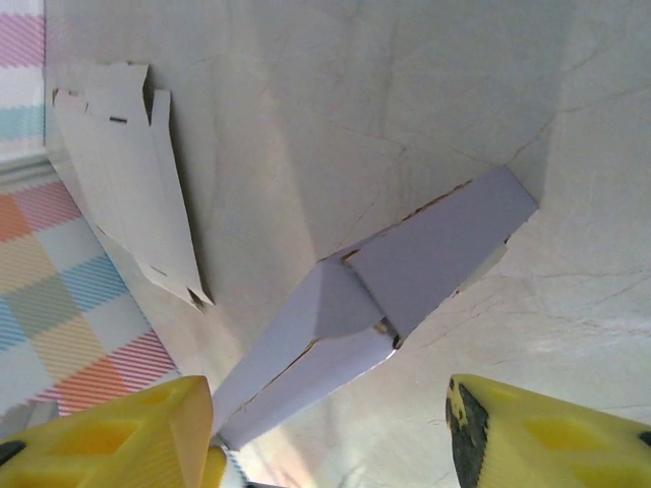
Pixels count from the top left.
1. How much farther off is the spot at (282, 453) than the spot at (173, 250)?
0.076 meters
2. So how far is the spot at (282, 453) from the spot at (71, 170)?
0.570 meters
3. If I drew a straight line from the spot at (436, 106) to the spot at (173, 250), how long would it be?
0.361 meters
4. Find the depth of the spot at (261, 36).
0.280 meters
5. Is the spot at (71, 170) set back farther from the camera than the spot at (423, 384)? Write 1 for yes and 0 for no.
1
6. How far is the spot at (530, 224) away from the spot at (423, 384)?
0.161 meters
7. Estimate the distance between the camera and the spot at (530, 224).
0.210 meters
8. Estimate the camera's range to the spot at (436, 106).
0.219 meters
